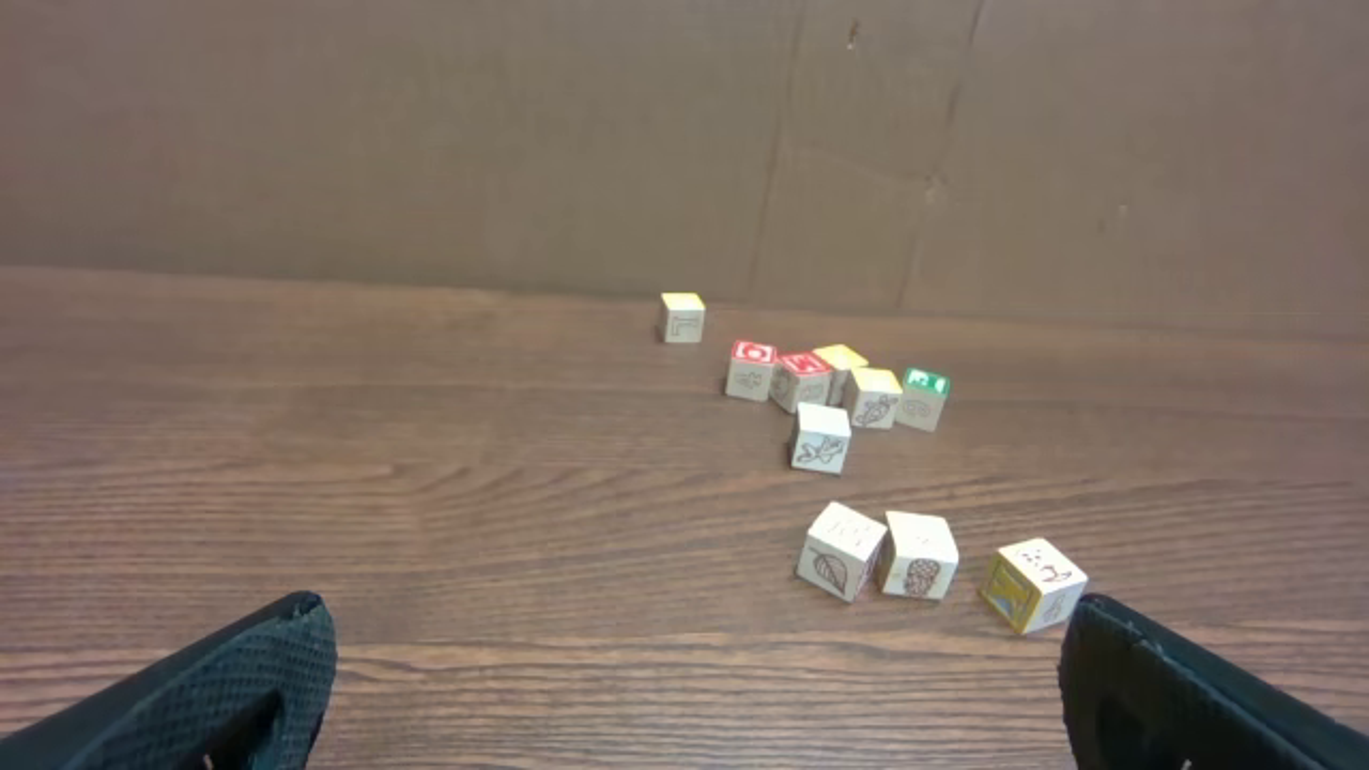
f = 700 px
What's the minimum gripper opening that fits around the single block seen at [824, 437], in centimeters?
3.2 cm
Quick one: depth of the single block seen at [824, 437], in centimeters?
41.0 cm
